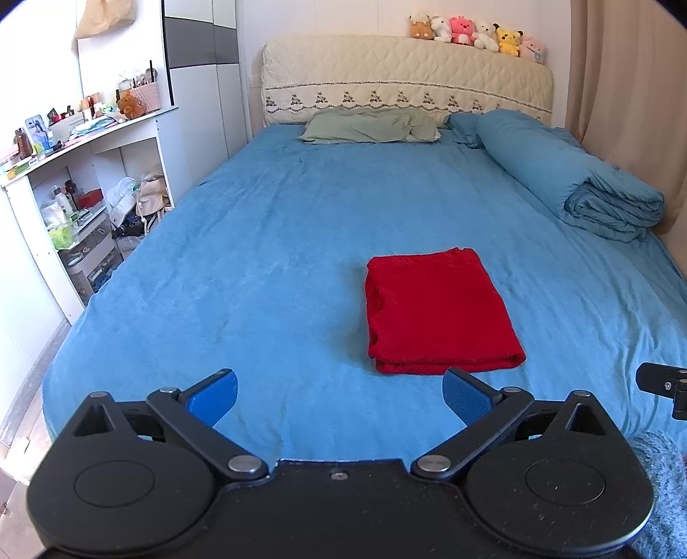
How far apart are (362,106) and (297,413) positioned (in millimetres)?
1762

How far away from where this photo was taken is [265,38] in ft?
4.84

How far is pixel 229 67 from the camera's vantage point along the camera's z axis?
1.45 meters

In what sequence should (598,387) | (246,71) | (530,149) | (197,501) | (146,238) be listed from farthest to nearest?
(246,71) > (530,149) > (146,238) > (598,387) > (197,501)

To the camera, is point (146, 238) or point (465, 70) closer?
point (146, 238)

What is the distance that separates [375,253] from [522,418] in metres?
0.58

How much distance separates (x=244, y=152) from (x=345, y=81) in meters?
0.81

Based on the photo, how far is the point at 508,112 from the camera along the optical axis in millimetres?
1138

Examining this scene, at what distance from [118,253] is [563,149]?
176.0cm

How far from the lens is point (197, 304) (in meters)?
0.53

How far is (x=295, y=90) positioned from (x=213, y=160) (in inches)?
26.47

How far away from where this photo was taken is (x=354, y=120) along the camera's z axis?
138.8 cm

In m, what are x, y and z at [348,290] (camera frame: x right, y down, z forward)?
(0.014, -0.014, 0.558)

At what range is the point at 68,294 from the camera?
0.93 meters

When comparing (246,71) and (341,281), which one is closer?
(341,281)

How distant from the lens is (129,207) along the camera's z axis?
112.9 cm

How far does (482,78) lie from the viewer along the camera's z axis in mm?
1379

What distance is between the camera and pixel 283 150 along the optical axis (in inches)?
49.97

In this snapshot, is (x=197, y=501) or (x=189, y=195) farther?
(x=189, y=195)

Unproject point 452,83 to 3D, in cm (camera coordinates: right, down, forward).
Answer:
(63.4, -121.9, 144.1)

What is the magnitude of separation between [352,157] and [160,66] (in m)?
0.92

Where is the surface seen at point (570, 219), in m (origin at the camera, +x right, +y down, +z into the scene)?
(0.657, -0.224, 0.721)

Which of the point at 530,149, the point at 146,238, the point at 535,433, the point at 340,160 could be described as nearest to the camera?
the point at 535,433
